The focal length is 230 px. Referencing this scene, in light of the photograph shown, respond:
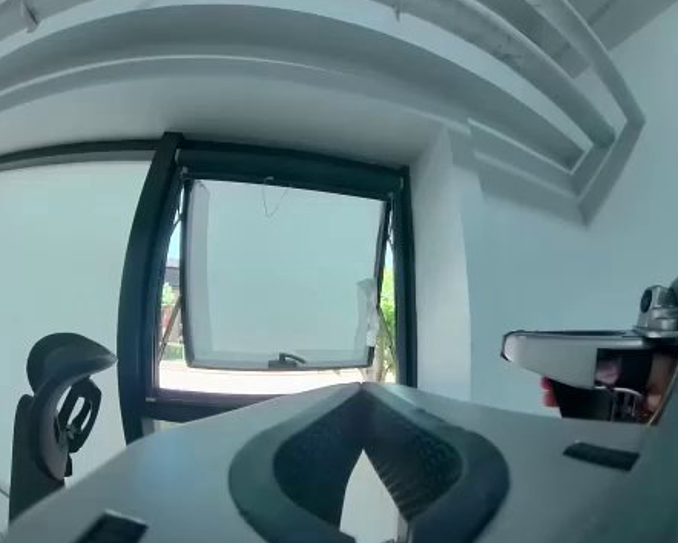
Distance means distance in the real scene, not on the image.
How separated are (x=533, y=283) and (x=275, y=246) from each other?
97.5cm

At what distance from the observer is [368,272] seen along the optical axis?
1.001m

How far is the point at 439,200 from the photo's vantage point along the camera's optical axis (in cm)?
65.7

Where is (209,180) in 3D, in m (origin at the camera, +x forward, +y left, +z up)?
(0.745, 0.465, 0.316)

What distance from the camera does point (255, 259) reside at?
89.9 centimetres

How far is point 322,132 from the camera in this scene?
708mm

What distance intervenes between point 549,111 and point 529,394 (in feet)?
3.730

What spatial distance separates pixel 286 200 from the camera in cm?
88.6

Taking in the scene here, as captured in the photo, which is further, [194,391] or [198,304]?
[198,304]

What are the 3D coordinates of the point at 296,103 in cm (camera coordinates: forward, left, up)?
(58.5, 13.4, 48.7)

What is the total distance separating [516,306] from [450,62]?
0.829 m

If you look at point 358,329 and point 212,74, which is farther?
point 358,329

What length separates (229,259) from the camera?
0.877 meters

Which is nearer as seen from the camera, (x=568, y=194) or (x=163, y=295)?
(x=163, y=295)

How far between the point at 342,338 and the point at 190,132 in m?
1.016

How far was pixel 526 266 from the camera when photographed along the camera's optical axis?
655mm

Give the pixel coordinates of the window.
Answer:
[284,276]

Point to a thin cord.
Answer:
(278, 190)

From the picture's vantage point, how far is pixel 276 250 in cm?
91.0
